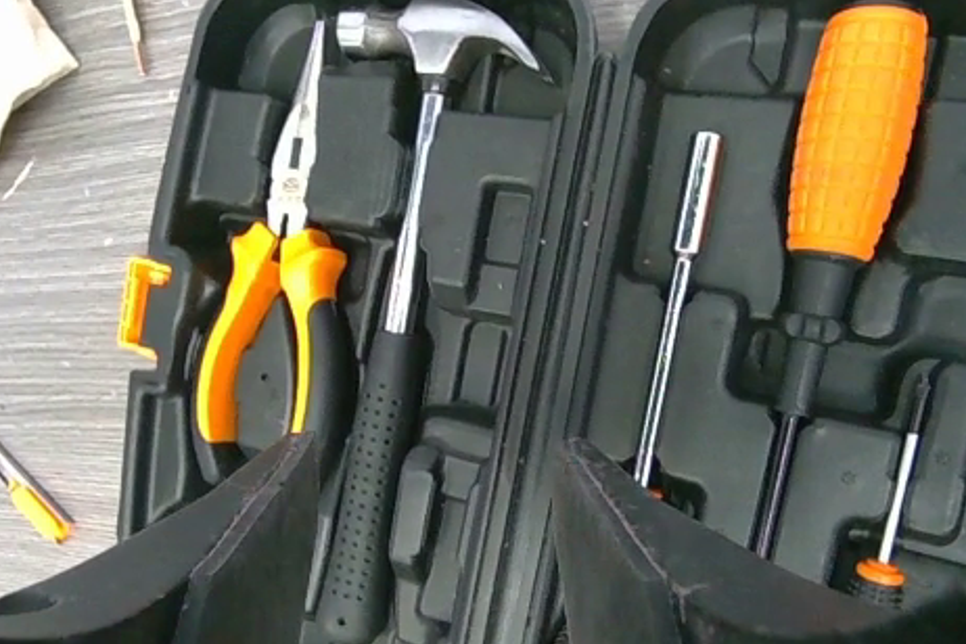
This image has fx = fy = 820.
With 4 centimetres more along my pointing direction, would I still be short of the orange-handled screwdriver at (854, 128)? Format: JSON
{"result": true}
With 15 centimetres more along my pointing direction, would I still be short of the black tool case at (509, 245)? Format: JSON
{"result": false}
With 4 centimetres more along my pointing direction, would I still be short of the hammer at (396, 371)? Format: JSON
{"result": true}
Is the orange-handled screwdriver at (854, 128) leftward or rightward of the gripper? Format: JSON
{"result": "right"}
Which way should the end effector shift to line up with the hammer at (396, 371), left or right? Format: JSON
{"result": "left"}
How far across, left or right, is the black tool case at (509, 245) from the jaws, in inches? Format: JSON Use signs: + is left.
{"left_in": -0.9}
